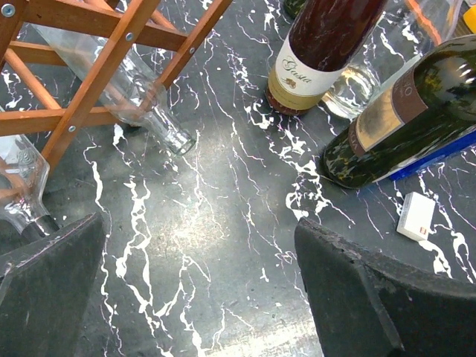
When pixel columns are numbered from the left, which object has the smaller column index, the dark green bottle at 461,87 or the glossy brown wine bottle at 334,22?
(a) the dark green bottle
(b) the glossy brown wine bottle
(b)
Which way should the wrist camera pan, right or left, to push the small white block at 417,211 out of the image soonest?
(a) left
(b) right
(a)
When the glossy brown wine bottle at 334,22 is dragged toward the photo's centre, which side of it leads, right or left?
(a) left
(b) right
(a)
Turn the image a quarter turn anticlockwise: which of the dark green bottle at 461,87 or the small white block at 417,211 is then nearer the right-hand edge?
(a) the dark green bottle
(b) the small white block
(b)
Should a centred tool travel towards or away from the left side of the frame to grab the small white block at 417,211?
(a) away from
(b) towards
(a)
